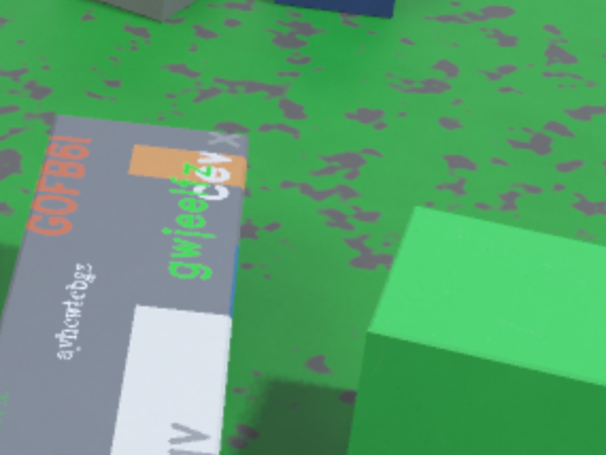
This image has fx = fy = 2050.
Estimate how far from the lens the spot at x=164, y=215 is. Use cm. Return JSON. Answer: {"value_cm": 42.2}
Quick one: depth of the spot at x=69, y=194? Use cm. Return JSON. Answer: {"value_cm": 42.5}
how far away is the spot at x=113, y=360 from the camera in this shot
Use cm. Return JSON. Answer: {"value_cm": 37.6}
Which is closer to the camera if you compare the spot at x=451, y=198 and the spot at x=428, y=211? Return JSON. Answer: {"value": "spot at x=428, y=211"}
How far does the spot at x=173, y=300 lie from the point of view of this shot? Use cm. Return JSON. Answer: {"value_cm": 39.5}
